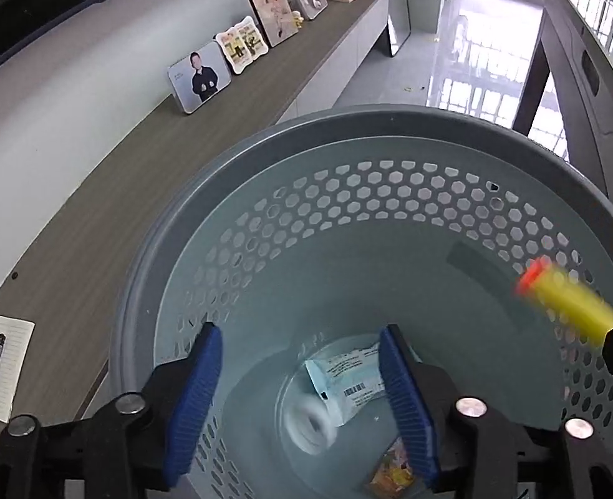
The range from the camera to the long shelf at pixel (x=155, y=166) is 68.7 cm.
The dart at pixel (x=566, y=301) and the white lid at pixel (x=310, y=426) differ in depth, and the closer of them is the dart.
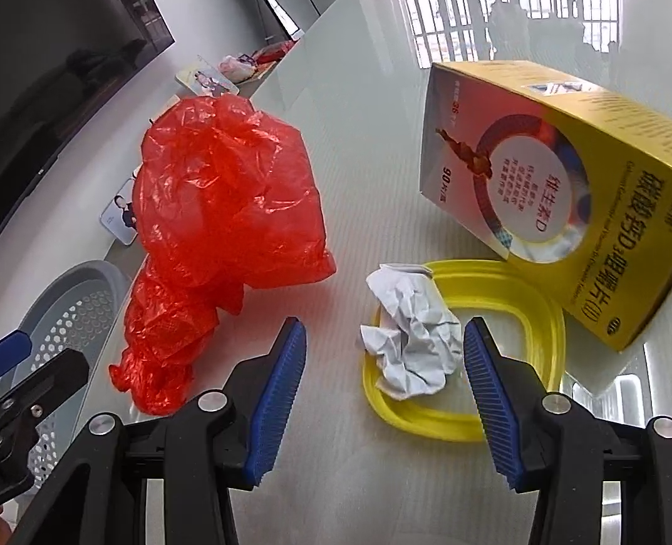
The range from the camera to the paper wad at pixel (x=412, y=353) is 13.0 cm.
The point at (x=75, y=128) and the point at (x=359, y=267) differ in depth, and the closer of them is the point at (x=359, y=267).
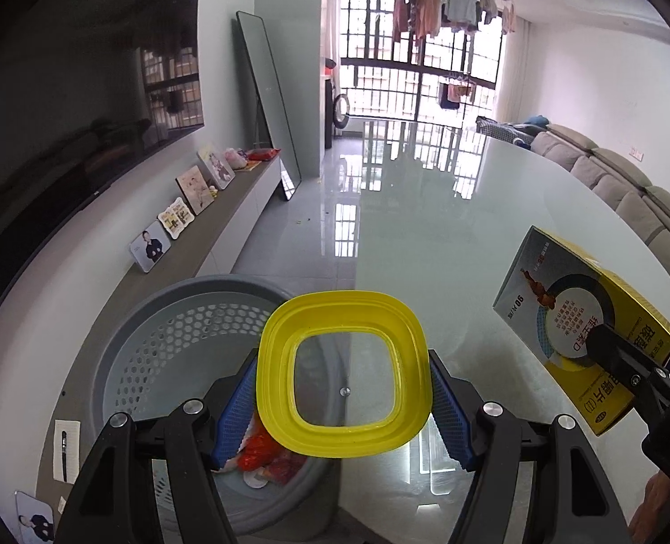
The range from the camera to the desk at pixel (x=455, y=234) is 32.6 cm.
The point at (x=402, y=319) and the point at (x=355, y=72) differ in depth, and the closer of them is the point at (x=402, y=319).
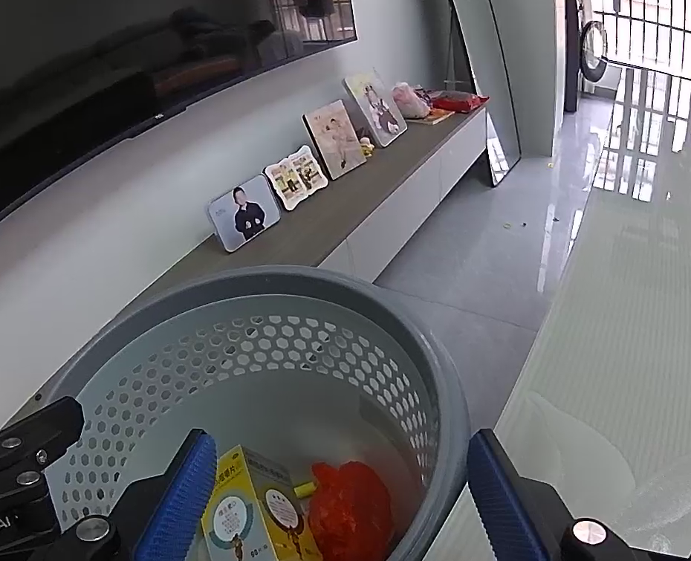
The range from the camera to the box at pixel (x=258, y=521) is 29.4 cm.
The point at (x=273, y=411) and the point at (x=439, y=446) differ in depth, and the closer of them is the point at (x=439, y=446).
